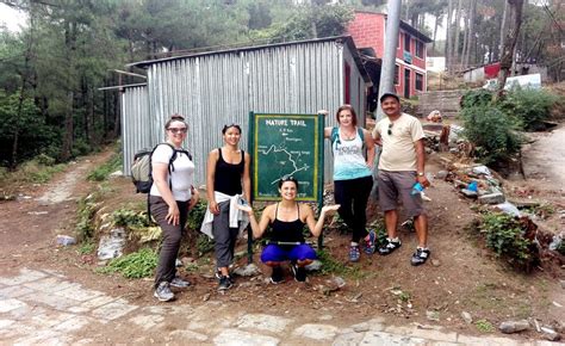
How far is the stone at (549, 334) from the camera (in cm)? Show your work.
Edge pixels: (540, 330), (561, 338)
Physical span ~ 17.5 cm
Span in pixels = sqrt((561 - 540)**2 + (338 - 330)**2) = 22 px
Focal length ~ 430 px
Depth = focal length * physical span / span in pixels = 430 * 17.5 / 22 = 342.0 cm
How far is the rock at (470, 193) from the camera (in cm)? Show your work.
Edge pixels: (460, 191), (477, 196)
Physical span ~ 25.4 cm
Span in pixels = sqrt((477 - 460)**2 + (196 - 191)**2) = 18 px
Depth = focal length * physical span / span in pixels = 430 * 25.4 / 18 = 606.8 cm
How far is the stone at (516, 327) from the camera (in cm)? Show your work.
Edge pixels: (498, 328), (530, 325)
Physical span ~ 25.8 cm
Span in pixels = sqrt((530 - 498)**2 + (328 - 325)**2) = 32 px
Depth = focal length * physical span / span in pixels = 430 * 25.8 / 32 = 346.7 cm
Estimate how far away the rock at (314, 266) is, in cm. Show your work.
Edge pixels: (305, 266), (322, 266)
Physical span ~ 18.2 cm
Span in pixels = 322 - 305 = 17 px
Depth = focal length * physical span / span in pixels = 430 * 18.2 / 17 = 460.4 cm
